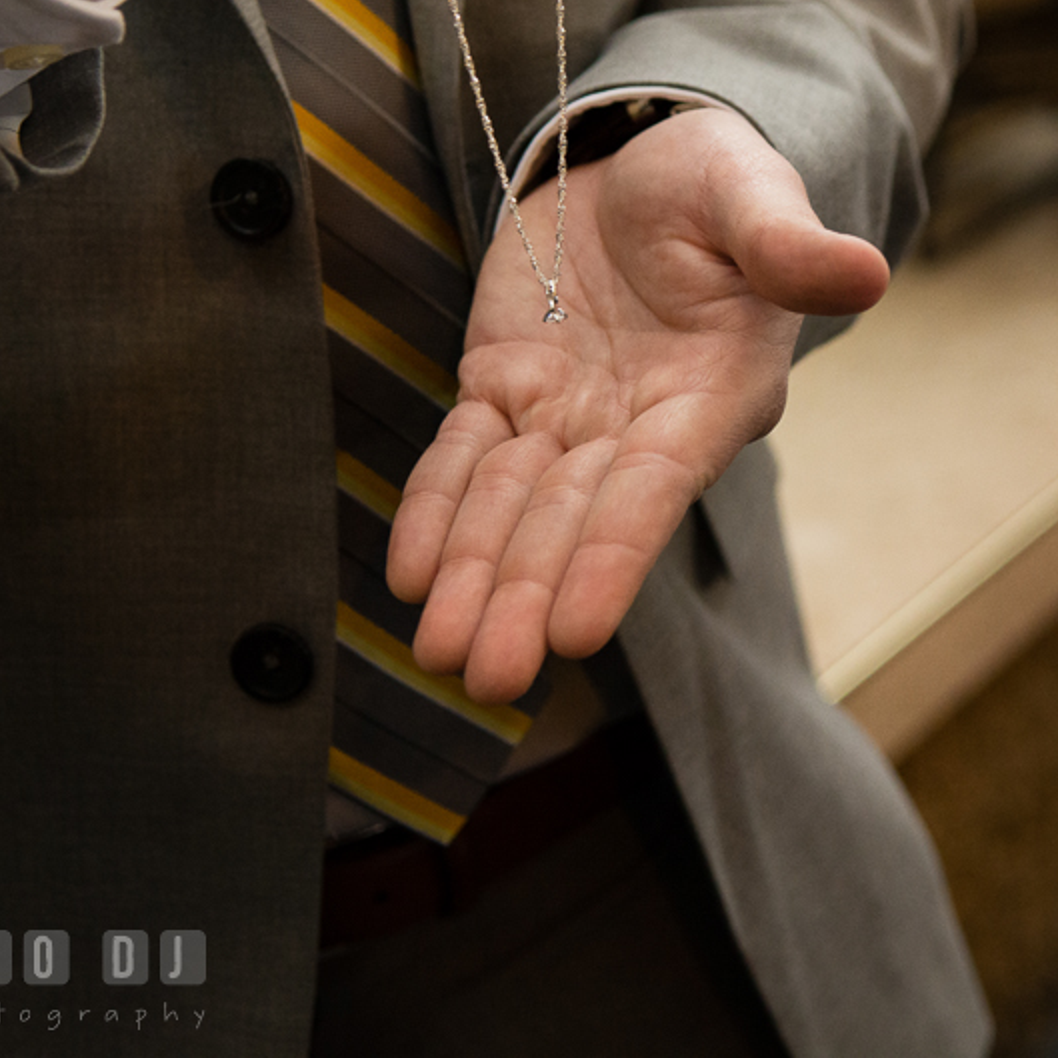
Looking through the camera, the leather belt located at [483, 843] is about 95 cm away.
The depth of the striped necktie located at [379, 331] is 90 cm.
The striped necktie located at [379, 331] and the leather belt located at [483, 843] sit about 21 cm from each other.
